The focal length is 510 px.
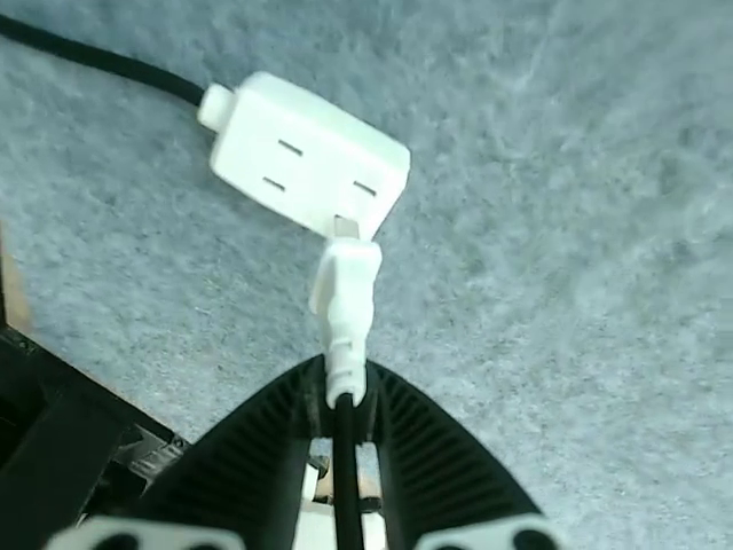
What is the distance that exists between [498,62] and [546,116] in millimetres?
20

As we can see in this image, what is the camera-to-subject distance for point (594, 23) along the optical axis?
125 mm

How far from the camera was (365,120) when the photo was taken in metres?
0.144

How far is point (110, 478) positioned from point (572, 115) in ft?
0.883

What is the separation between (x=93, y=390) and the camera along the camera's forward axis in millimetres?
224

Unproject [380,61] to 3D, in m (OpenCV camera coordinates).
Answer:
(0.000, -0.056, 0.134)

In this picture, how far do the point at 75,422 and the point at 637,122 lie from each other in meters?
0.235

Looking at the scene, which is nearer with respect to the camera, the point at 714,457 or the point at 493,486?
the point at 493,486

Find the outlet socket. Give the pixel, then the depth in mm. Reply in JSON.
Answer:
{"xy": [304, 150], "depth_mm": 133}

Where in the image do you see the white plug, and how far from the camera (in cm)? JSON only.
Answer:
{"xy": [346, 303], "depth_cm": 11.5}

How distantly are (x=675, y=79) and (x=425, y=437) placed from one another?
10.9 centimetres

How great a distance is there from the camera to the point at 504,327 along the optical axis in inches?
7.27

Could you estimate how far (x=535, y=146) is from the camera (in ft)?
0.472

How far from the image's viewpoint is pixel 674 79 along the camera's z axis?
13.1 cm

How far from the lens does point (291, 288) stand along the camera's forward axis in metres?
0.182

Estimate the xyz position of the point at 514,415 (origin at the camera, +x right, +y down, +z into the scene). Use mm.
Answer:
(56, 58, 214)

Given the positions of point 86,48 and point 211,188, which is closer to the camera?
point 86,48

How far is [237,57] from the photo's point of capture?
0.137 meters

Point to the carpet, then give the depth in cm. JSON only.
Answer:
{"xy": [573, 229], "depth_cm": 15.8}

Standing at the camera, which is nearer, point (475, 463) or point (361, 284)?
point (475, 463)
